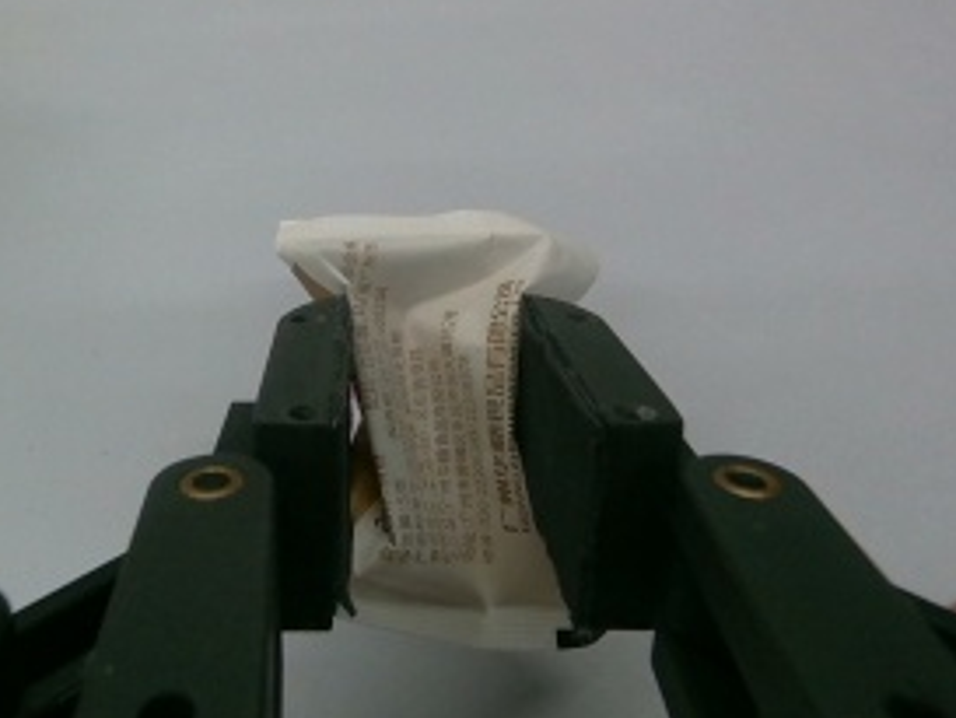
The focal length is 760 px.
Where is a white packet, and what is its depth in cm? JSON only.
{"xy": [432, 274], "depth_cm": 10.2}
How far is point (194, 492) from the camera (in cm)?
6.9
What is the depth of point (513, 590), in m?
0.090
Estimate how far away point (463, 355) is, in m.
0.096
